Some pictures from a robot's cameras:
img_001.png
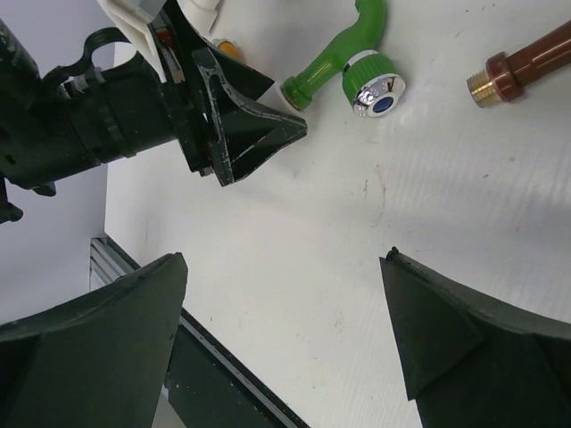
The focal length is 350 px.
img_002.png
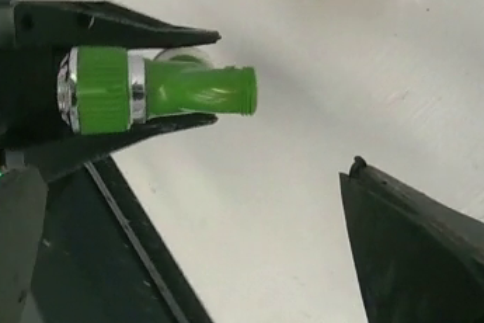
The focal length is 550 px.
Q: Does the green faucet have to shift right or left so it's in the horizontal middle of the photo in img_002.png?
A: right
